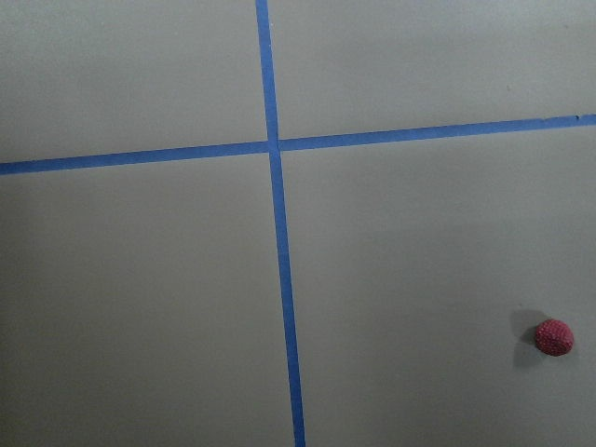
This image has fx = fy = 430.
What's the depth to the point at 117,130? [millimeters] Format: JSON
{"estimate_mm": 364}
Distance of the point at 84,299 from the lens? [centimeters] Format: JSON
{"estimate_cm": 37.3}
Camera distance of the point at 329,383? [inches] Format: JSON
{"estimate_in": 15.1}
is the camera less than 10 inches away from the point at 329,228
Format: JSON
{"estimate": false}
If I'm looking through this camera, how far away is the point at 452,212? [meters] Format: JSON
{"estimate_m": 0.375}
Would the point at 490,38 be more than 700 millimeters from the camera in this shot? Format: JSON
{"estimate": false}
